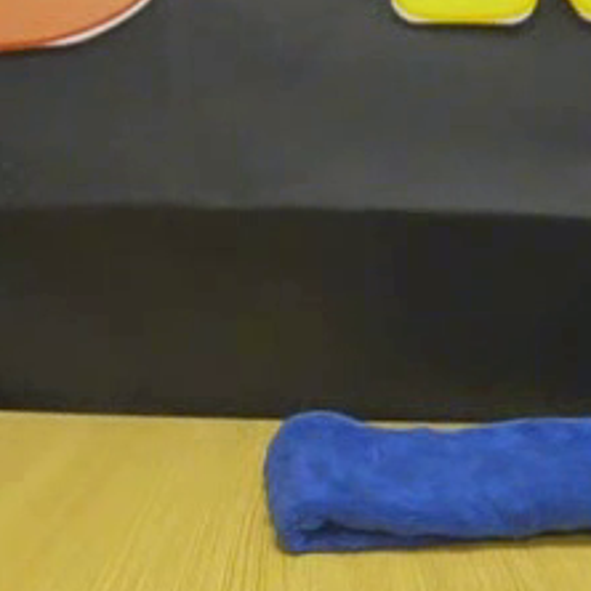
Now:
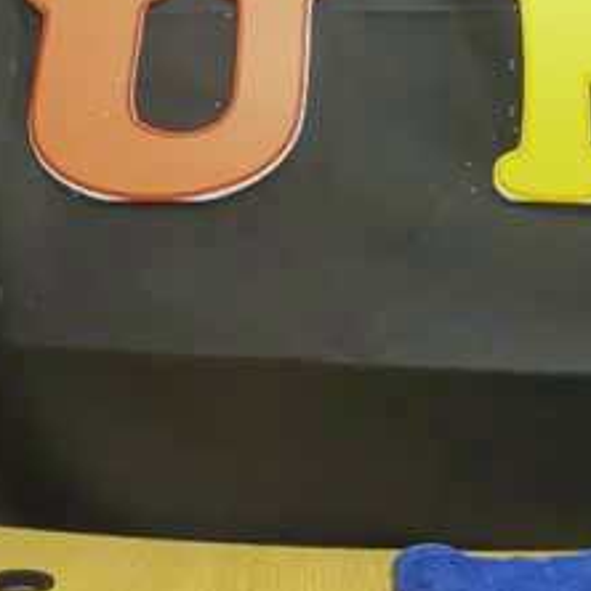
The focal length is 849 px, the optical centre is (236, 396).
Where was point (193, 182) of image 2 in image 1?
[61, 24]
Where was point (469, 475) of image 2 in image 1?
[375, 336]
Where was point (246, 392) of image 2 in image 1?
[121, 250]
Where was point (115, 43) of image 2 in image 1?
out of view
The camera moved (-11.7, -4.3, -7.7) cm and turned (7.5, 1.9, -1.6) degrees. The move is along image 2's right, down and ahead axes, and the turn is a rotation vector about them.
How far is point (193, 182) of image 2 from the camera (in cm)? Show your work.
In image 1: (61, 24)
Lens distortion: too large to triangulate
Depth by eye ≈ 74.3 cm
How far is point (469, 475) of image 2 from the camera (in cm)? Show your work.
In image 1: (375, 336)
Lens distortion: too large to triangulate
Depth by eye ≈ 71.2 cm
